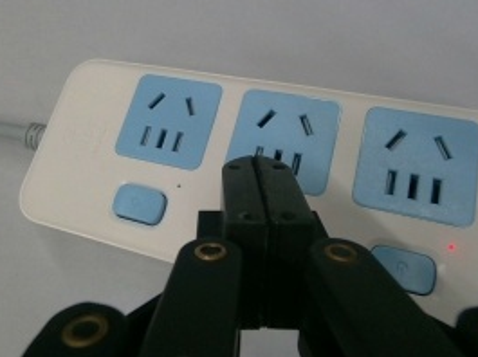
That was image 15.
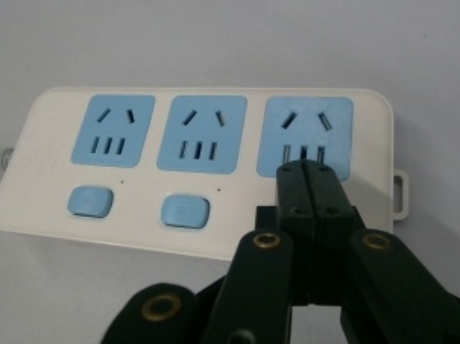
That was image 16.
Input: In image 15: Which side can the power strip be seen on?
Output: Right
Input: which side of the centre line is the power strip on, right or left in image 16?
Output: Left
